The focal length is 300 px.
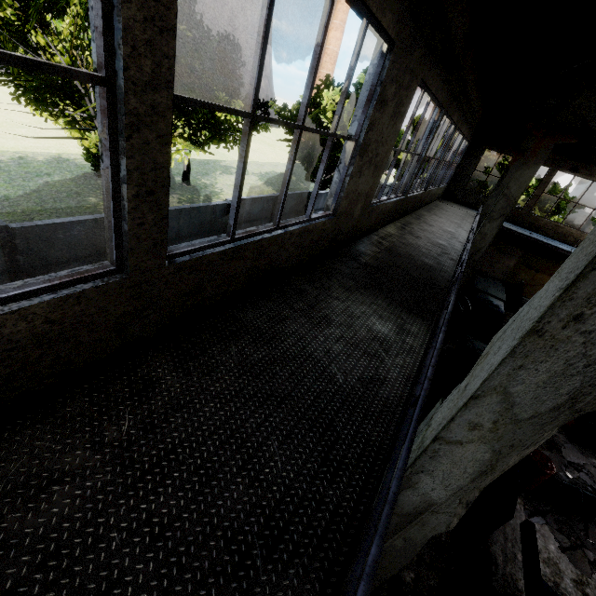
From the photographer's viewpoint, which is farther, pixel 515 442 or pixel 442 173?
pixel 442 173

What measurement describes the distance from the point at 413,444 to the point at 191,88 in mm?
12595

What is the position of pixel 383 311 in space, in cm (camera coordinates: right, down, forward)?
(144, 23, 504)

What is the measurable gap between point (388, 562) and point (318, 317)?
2.73 meters

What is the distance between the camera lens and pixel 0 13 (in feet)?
24.8

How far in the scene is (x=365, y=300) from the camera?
520cm

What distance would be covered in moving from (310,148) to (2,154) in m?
18.6

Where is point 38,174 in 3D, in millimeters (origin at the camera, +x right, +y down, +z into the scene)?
(-14523, -6910, 16688)

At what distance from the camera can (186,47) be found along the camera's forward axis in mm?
10531

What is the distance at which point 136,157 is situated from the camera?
6.66ft

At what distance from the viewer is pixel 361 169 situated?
5.60 metres

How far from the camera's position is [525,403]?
156 centimetres

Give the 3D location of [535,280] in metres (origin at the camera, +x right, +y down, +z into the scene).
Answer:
(15.96, -1.16, 19.98)

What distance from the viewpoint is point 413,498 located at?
2.18 metres

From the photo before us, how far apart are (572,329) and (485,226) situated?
9.05 meters

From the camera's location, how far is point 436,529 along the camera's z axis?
216 cm

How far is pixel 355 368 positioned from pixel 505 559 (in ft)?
20.8

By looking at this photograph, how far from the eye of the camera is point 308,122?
18.7 meters

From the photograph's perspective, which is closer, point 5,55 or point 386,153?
point 5,55

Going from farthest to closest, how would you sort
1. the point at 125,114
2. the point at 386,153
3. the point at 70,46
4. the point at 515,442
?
the point at 70,46 > the point at 386,153 > the point at 125,114 > the point at 515,442

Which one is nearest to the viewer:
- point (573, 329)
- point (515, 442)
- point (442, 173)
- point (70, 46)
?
point (573, 329)

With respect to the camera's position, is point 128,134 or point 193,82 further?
point 193,82

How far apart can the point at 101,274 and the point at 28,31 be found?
10.5 metres
